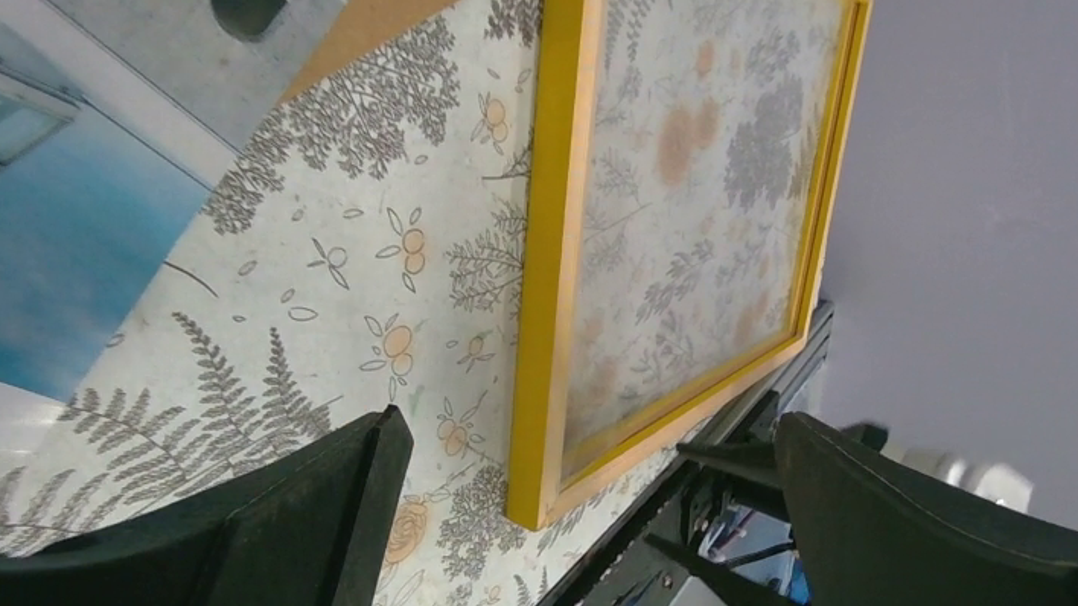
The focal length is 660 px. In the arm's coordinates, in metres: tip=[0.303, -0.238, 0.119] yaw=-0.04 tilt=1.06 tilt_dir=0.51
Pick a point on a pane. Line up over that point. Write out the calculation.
Pane: pixel (717, 47)
Where the gripper would land: (302, 321)
Gap right in the image ~ 0.290 m
Gap up in the image ~ 0.082 m
Image right, in the arm's axes = (cos(yaw), sin(yaw)) = (cos(-0.04), sin(-0.04)) = (0.999, -0.040)
Image up, in the arm's axes = (-sin(yaw), cos(yaw)) = (0.040, 0.999)
Move = gap right * image right + gap up * image up = 0.290 * (0.999, -0.040) + 0.082 * (0.040, 0.999) = (0.293, 0.070) m
Goal = tip + move = (0.303, -0.238) + (0.293, 0.070) = (0.596, -0.168) m
Length of the move = sqrt(0.293**2 + 0.070**2) = 0.301 m
Lined up already (within 0.02 m)? 0.301 >= 0.02, so no
